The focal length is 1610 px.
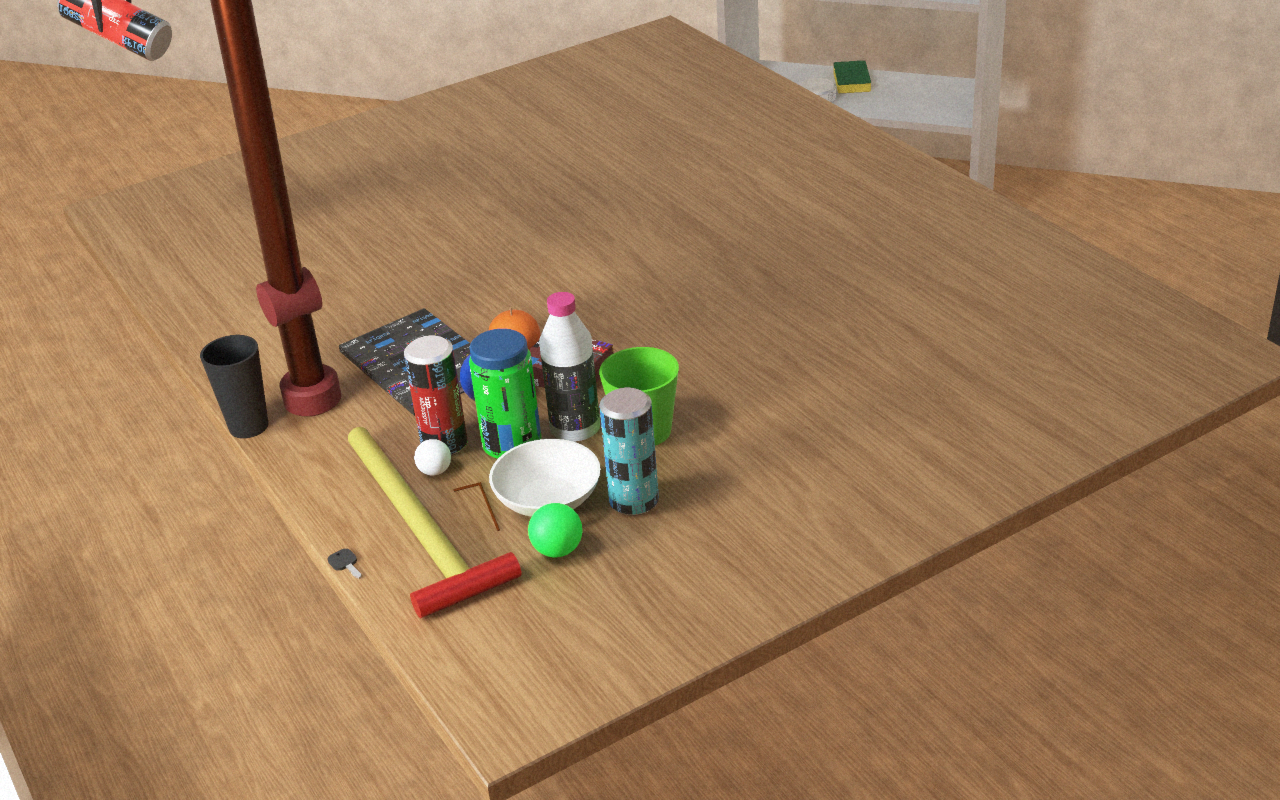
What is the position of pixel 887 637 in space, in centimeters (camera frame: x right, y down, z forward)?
(40.7, 39.1, 264.9)

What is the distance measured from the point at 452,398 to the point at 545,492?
0.485 ft

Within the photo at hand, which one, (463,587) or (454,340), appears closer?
(463,587)

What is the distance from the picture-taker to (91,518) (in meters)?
3.046

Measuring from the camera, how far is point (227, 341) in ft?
6.039

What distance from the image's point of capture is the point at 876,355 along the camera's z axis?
1909 mm

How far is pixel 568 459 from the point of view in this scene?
175.6 cm

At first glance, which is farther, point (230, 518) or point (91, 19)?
point (230, 518)

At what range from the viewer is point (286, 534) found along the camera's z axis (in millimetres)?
2968

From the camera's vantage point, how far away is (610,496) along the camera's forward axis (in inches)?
66.88

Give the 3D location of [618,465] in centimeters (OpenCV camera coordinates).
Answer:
(-2.2, 6.7, 165.9)

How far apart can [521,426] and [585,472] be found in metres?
0.089

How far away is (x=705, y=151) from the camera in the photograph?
7.749 feet

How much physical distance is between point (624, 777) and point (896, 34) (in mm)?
2102

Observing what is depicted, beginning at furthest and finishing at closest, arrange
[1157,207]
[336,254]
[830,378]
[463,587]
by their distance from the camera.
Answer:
[1157,207] > [336,254] > [830,378] > [463,587]

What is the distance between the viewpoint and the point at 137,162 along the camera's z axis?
426.0 cm

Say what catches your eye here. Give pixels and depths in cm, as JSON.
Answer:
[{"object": "cup", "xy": [237, 383], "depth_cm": 180.7}, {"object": "can", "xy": [122, 25], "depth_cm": 196.2}]

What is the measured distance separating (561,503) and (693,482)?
0.515 ft
